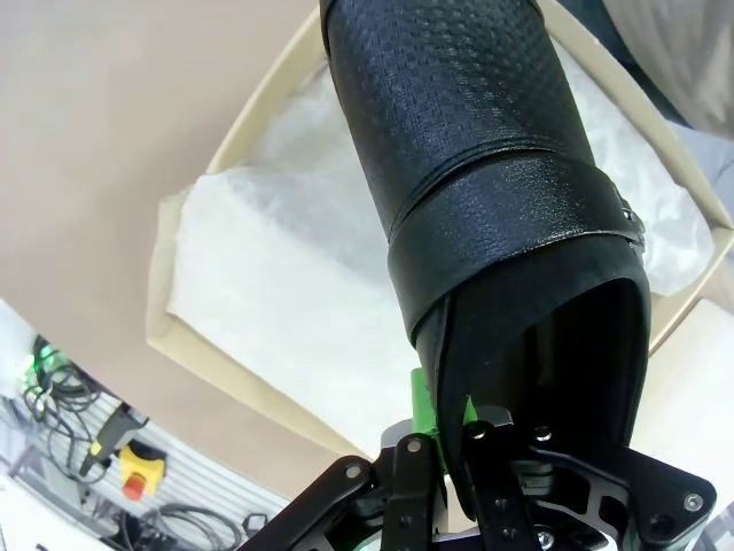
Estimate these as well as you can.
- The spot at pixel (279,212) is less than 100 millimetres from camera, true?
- no
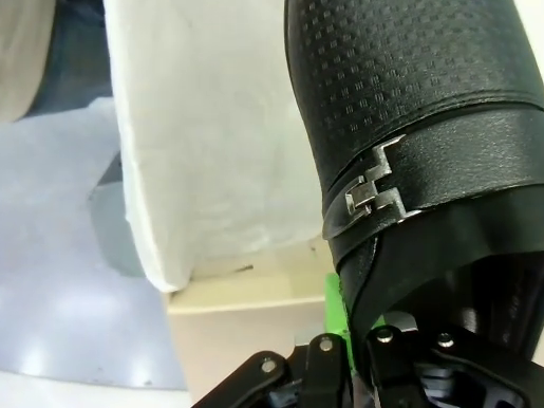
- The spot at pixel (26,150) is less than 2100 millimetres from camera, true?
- yes
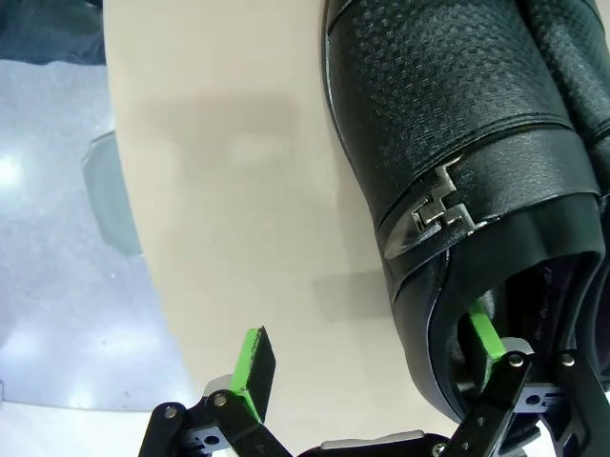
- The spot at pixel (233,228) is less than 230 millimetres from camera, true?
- yes
